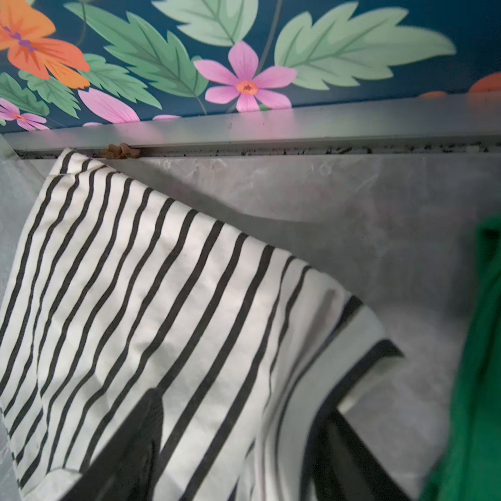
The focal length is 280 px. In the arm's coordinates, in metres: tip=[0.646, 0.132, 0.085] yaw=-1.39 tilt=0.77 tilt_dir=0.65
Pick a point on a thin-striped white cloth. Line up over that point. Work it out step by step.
Thin-striped white cloth: pixel (146, 298)
Spot straight below the gripper: (266, 371)
Error right in the picture ≈ -0.080 m
Error up in the picture ≈ 0.035 m
Picture right, in the arm's axes = (cos(yaw), sin(yaw)) = (cos(-1.39), sin(-1.39)) = (0.180, -0.984)
Picture up, in the arm's axes = (-sin(yaw), cos(yaw)) = (0.984, 0.180)
Move = error right · picture right + error up · picture up = -0.080 · (0.180, -0.984) + 0.035 · (0.984, 0.180) = (0.020, 0.085) m
Goal = tip + move = (0.646, 0.132) + (0.020, 0.085) = (0.666, 0.217) m
Distance to move = √(0.020² + 0.085²) = 0.087 m
Lined up before the move (within 0.02 m)? 0.087 ≥ 0.02, so no
